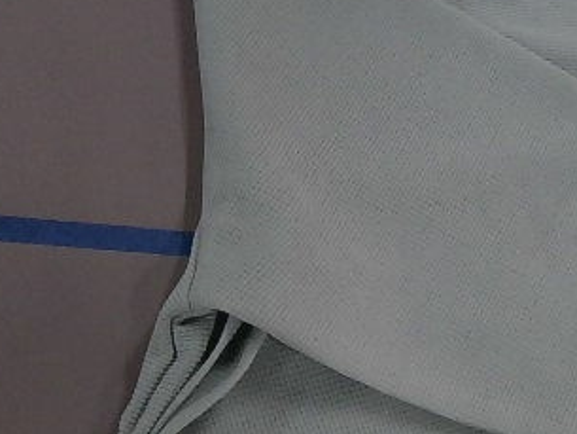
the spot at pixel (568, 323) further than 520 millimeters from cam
No
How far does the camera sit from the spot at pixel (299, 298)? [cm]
About 32.1 centimeters
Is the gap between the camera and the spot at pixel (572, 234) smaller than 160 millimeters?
No
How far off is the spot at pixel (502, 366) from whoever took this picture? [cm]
About 33.1 centimeters
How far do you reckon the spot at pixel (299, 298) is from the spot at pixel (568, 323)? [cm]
About 11.1 centimeters
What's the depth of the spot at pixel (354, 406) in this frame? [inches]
About 12.7 inches
